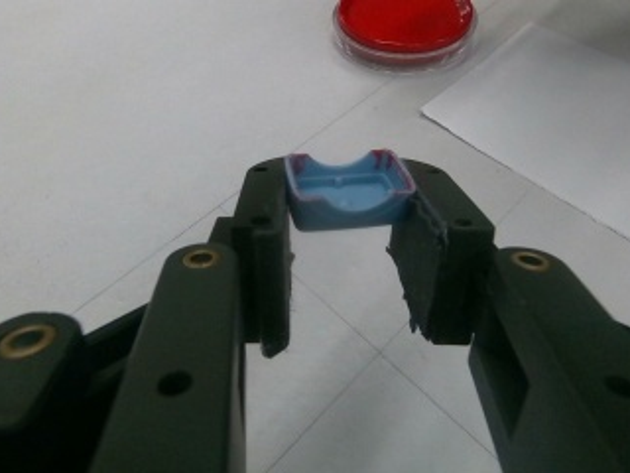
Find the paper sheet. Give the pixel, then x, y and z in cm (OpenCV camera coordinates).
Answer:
(605, 93), at (14.5, -7.1, 21.2)

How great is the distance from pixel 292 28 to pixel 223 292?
0.750ft

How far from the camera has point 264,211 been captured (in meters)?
0.089

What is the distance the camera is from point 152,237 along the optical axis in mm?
174

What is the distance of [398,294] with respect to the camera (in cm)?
15.6

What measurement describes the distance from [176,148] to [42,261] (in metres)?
0.075

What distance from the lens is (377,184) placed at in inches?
4.41

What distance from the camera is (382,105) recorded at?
0.214 m

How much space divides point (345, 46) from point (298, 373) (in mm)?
177

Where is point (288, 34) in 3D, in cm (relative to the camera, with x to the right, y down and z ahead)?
(-1.6, -12.0, 25.2)

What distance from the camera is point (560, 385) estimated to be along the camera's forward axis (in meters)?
0.057

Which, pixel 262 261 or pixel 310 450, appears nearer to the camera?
pixel 262 261

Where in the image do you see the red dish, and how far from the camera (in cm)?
[404, 24], 22.9 cm

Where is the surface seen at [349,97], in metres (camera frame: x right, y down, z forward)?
(0.018, -0.071, 0.219)

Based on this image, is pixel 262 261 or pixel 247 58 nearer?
pixel 262 261

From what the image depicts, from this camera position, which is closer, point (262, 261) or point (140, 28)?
point (262, 261)

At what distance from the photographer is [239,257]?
8.5 centimetres

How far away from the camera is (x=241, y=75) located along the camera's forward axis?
232mm
